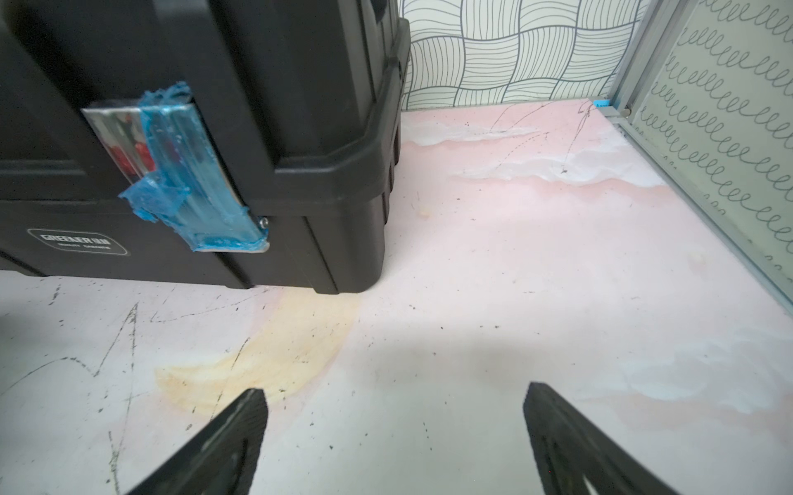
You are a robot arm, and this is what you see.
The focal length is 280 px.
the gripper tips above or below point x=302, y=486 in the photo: above
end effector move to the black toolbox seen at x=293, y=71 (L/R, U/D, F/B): 34 millimeters to the left, 94 millimeters up and 43 millimeters forward
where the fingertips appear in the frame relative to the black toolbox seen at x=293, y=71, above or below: below
